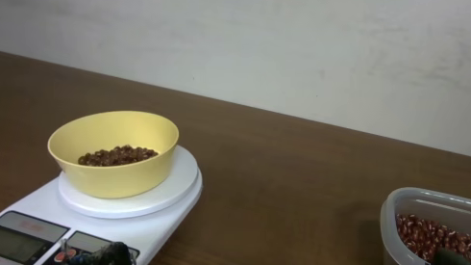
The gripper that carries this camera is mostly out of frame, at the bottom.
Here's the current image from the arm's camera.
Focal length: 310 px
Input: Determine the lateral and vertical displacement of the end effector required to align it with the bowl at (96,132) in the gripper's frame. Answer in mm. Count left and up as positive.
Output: [215, -61]
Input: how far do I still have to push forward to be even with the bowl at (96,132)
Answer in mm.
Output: 257
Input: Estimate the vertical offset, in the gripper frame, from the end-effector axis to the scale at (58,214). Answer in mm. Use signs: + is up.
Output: -111
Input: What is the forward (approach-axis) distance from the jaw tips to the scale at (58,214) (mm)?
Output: 170
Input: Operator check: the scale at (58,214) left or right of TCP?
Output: left
